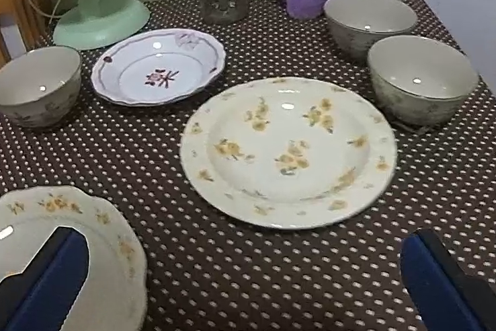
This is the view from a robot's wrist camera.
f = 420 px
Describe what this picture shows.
Several floral plates and bowls sit on a dark, dotted tablecloth, with dark blue gripper fingers at the lower edges.

300 mm wide hole, the yellow-flowered plate near 287,152 pass or not
Answer yes or no.
Yes

In terms of depth, which comes first from the camera: the yellow-flowered plate near 287,152 or the red-patterned white plate near 158,75?
The yellow-flowered plate

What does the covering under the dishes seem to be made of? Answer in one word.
Fabric

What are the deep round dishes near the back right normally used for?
Holding food such as soup

